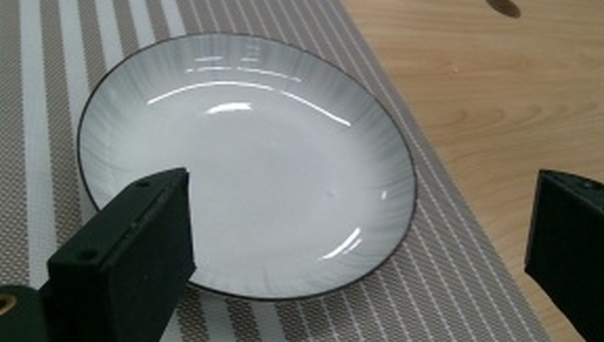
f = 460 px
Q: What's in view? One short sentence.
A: A pale plate with a dark rim on a striped woven mat, a wooden surface, and two black gripper fingers.
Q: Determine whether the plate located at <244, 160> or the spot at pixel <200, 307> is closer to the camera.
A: the spot at pixel <200, 307>
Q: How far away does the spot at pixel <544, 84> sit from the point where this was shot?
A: 43.5 cm
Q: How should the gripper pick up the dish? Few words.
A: Gently, by its rim
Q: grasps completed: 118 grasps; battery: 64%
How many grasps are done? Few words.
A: 118 grasps
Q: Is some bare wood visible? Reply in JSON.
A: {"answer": "yes"}
